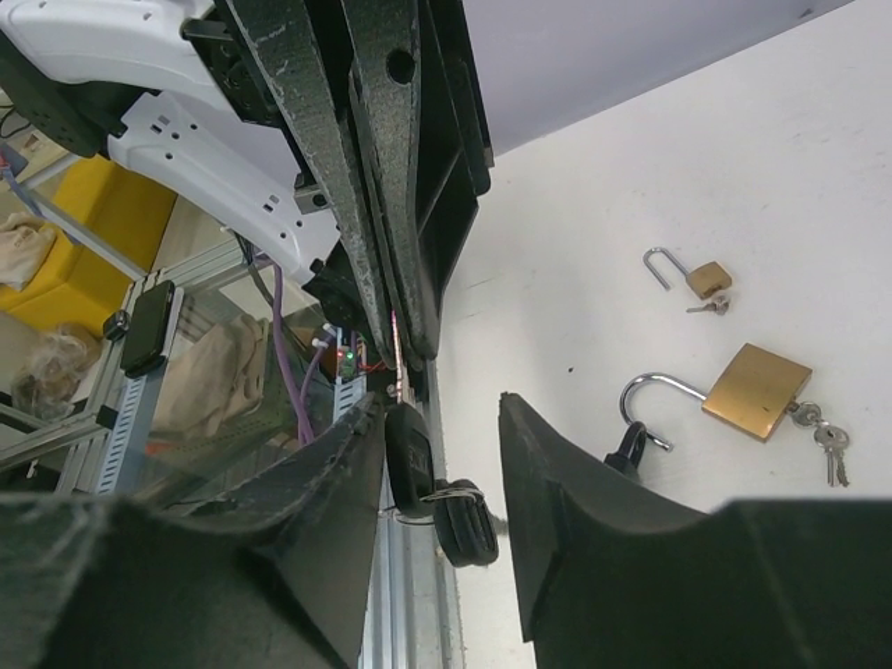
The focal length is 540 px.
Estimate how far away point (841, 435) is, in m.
0.379
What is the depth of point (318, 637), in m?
0.073
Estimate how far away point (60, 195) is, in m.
2.589
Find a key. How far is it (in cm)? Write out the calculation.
Position in the image: (831, 438)
Opposite edges: (832, 425), (832, 485)
Apparent span = 485 − 425 = 60 px
Real span ≈ 4.2 cm
Distance from the camera = focal length × real span / apparent span = 540 × 4.2 / 60 = 37.8 cm
